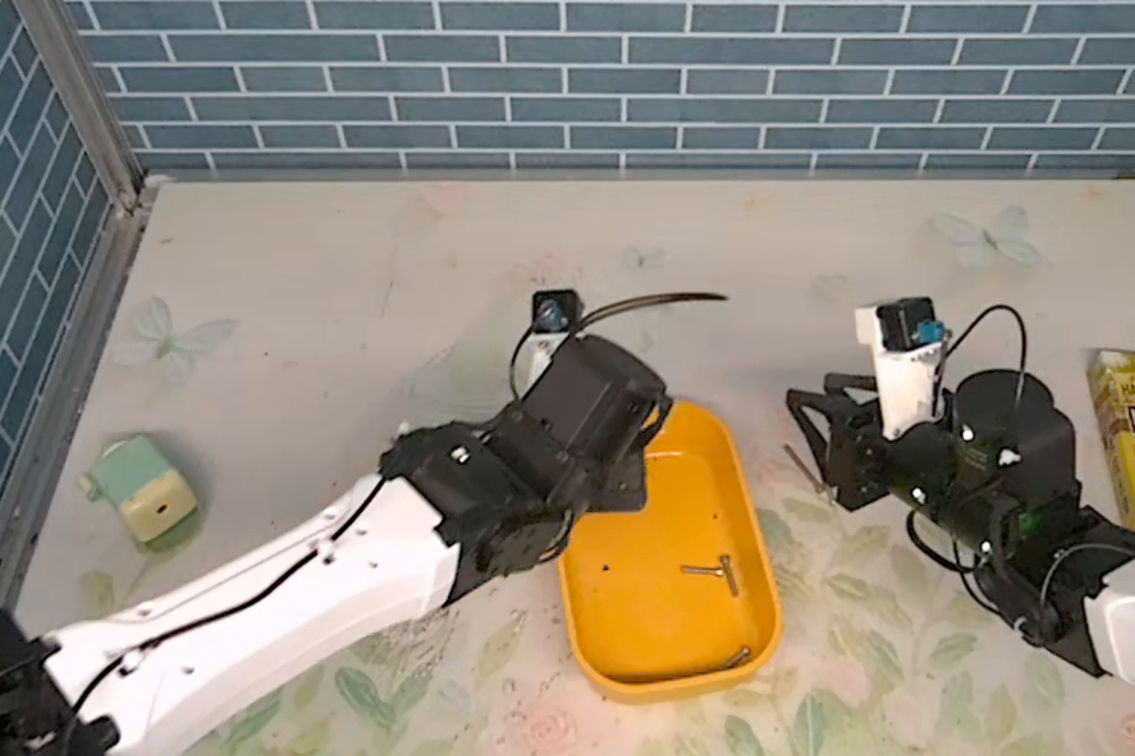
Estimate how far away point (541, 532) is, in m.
0.60
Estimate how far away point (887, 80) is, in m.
1.18
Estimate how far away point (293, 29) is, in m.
1.12
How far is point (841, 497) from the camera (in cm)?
77.1
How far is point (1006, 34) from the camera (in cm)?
113.1
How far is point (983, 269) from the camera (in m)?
1.17
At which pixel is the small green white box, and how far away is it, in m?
(136, 474), 0.919 m
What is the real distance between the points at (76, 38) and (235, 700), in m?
0.84
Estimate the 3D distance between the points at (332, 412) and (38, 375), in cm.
31.4
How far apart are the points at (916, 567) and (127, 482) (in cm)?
65.7
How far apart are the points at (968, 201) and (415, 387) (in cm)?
63.1
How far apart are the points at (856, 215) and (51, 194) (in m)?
0.83
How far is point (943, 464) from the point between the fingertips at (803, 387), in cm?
14.8
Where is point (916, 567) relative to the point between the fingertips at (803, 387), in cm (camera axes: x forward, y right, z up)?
8.9, 11.0, -16.1
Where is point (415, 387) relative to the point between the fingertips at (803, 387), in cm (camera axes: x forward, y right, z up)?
20.1, -33.3, -2.0
